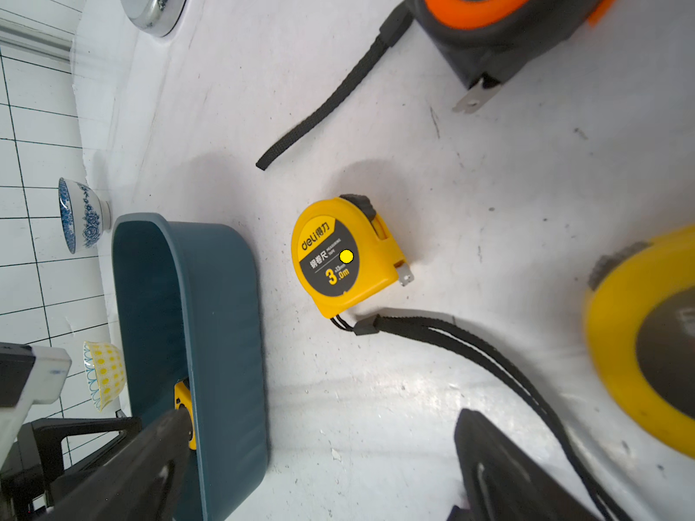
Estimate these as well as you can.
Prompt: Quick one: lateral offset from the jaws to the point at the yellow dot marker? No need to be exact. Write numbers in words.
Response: one centimetre to the right

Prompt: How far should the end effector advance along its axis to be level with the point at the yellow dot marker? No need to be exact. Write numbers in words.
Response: seven centimetres

